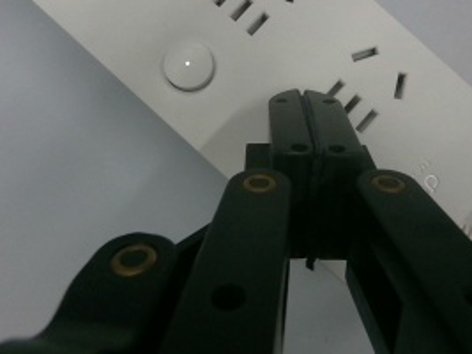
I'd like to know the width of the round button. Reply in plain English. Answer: Just about 0.6 inches.
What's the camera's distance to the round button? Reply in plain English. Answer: The camera is 4.3 inches from the round button.
